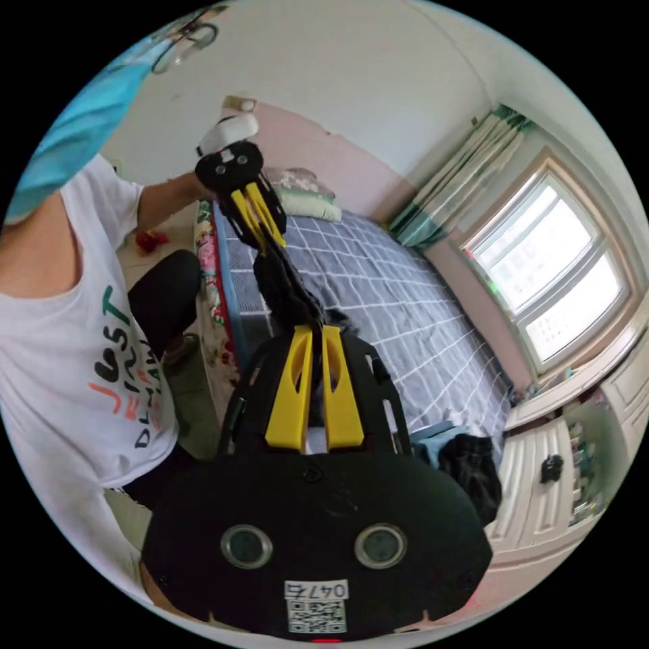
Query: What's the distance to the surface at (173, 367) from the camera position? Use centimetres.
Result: That's 68.5 centimetres.
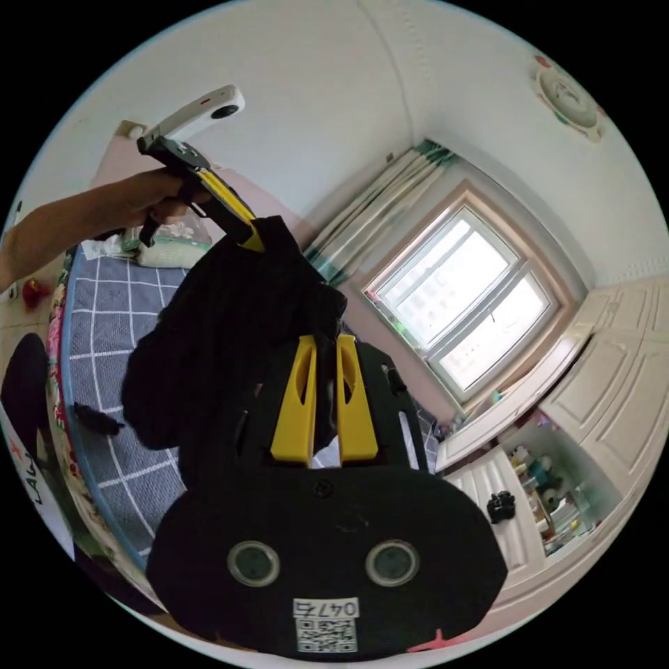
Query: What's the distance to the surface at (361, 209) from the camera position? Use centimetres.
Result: That's 157.4 centimetres.
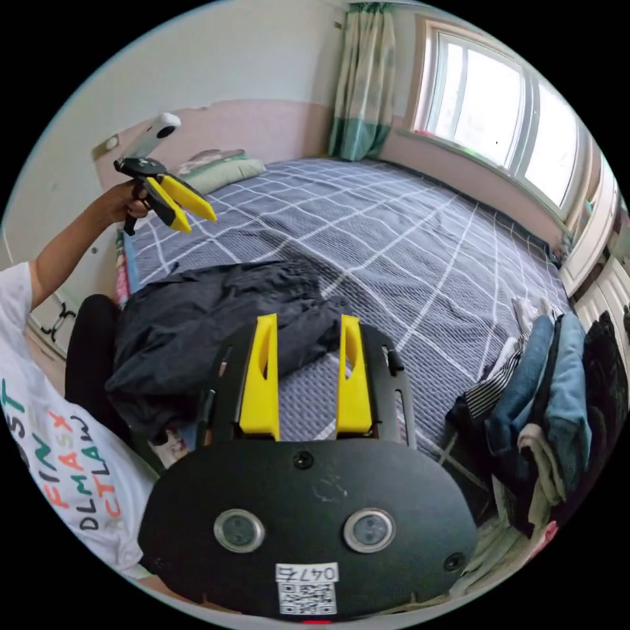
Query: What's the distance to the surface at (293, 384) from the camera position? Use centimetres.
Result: That's 26.7 centimetres.
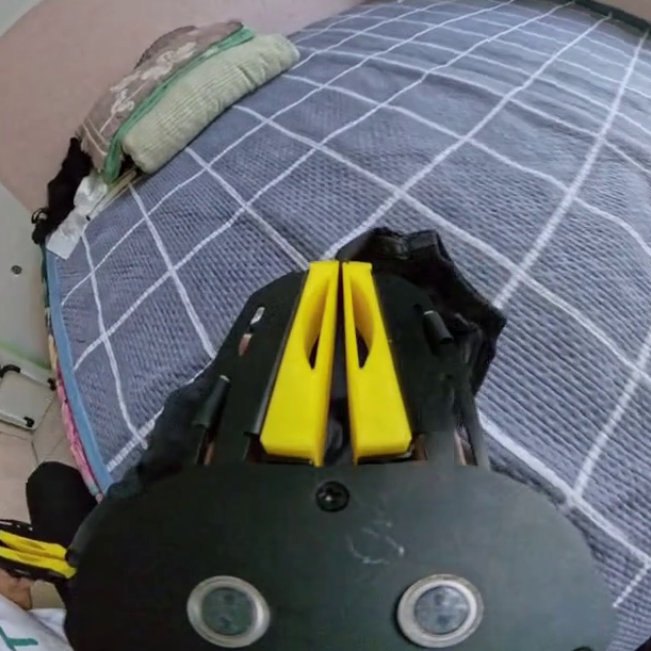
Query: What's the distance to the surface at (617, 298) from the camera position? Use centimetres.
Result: That's 23.4 centimetres.
